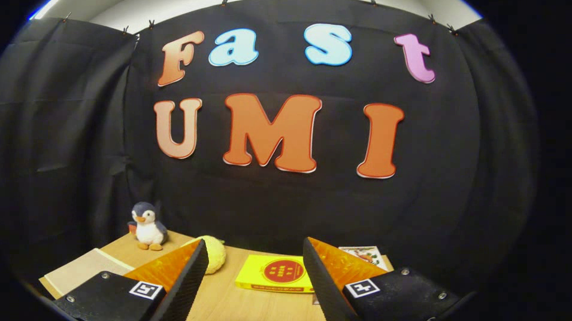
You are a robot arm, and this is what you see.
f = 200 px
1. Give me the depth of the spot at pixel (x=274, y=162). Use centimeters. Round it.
72 cm
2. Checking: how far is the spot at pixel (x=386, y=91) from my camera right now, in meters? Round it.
0.61 m
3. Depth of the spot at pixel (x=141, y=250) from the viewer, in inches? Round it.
21 in
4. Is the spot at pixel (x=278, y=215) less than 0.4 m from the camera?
nope
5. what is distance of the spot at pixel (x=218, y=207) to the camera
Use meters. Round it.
0.79 m
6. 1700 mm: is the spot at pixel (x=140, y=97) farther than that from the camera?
nope
